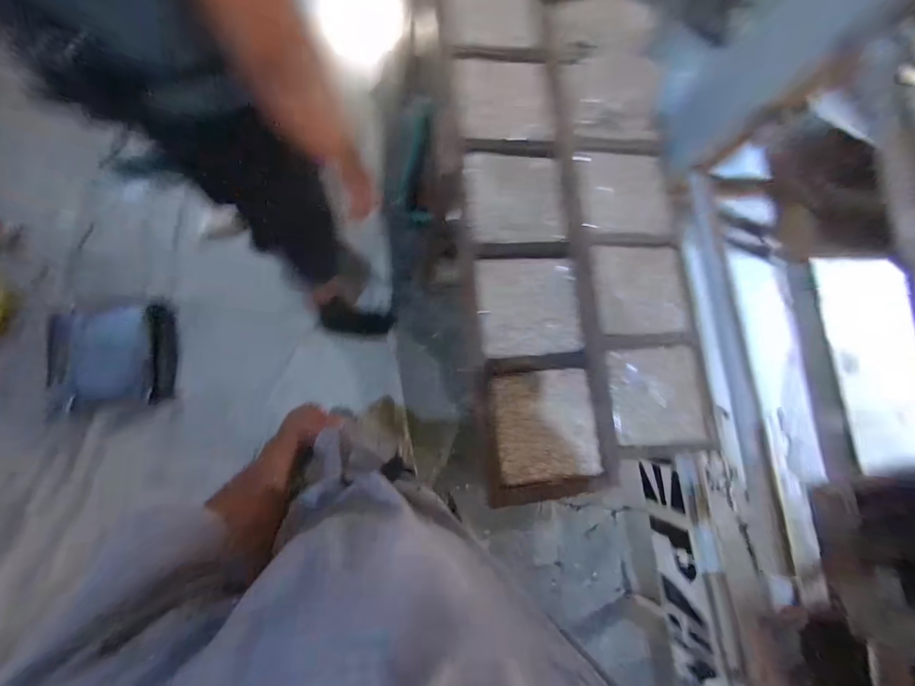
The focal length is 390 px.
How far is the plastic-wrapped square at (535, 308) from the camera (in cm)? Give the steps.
Opposite edges: (478, 306), (577, 306)
Real span ≈ 17.4 cm
Span in pixels = 577 − 478 = 99 px
Depth = focal length × real span ÷ span in pixels = 390 × 17.4 ÷ 99 = 68.5 cm
